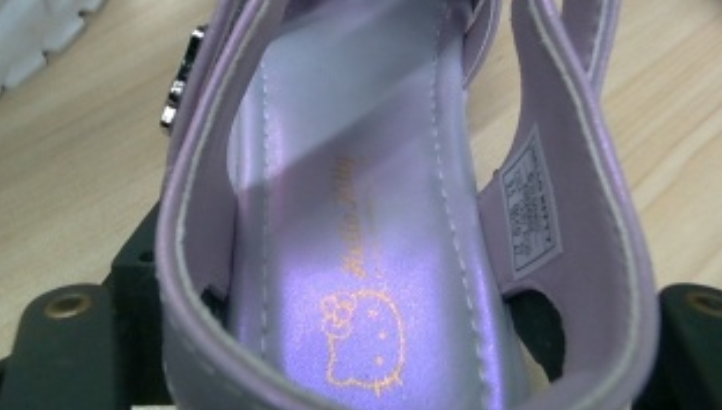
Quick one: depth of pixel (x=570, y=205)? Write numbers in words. Seventy-one millimetres
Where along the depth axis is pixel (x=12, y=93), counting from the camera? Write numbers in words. One hundred thirty-three millimetres
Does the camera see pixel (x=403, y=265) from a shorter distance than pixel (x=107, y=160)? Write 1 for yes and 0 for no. 1
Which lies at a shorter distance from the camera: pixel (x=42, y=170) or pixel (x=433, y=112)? Pixel (x=433, y=112)
